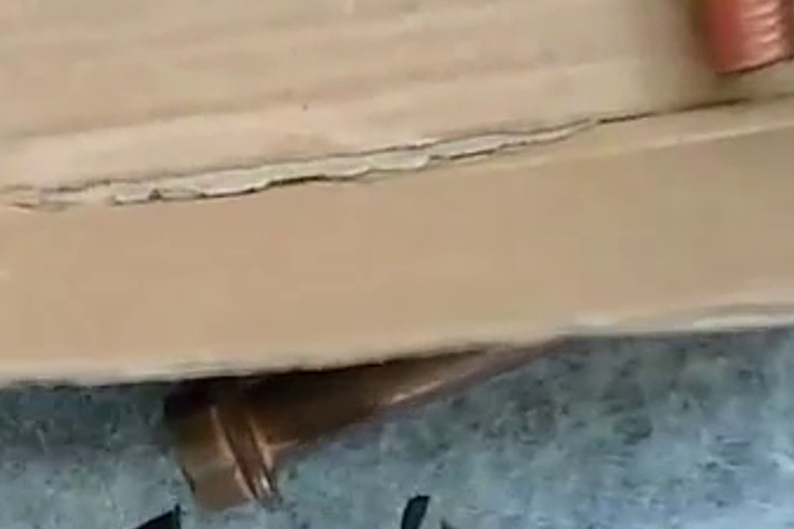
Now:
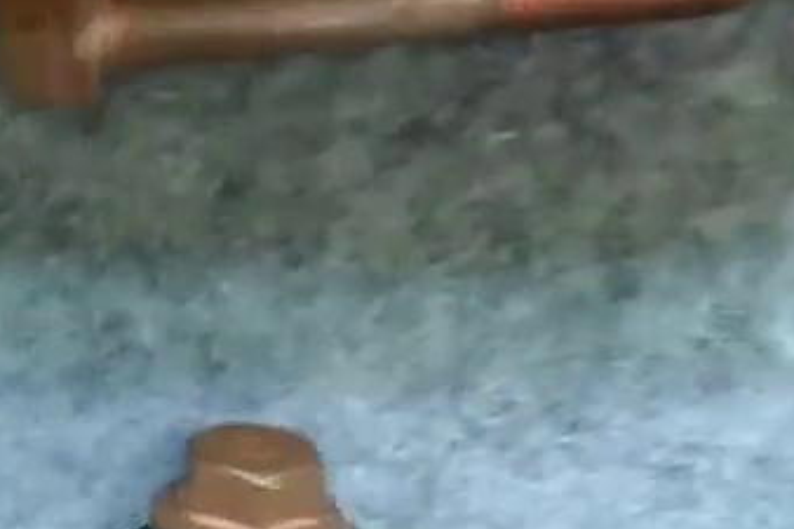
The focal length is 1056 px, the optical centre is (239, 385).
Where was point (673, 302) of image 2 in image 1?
[680, 437]
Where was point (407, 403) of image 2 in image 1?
out of view
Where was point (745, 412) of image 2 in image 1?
[755, 518]
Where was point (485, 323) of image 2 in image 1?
[521, 470]
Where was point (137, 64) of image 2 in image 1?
moved
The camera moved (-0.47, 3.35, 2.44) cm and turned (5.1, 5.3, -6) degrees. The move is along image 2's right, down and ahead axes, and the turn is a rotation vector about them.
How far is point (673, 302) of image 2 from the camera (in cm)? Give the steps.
In image 1: (680, 437)
Lens distortion: small
With the camera's turn undone = (680, 437) rotated by (-5.1, -5.3, 6) degrees = (561, 568)
Disparity in y = 568 - 302 = 266 px
Pixels from centre = 568 - 385 = 183 px
Depth = (focal length * move down - pixels from centre * move ahead) / disparity = (1056 * 3.35 - 183 * 2.44) / 266 = (3537.6 - 446.52) / 266 = 3091.08 / 266 = 11.6 cm
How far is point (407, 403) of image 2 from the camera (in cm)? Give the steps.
In image 1: out of view, so can't triangulate
Estimated depth ≈ 11.7 cm
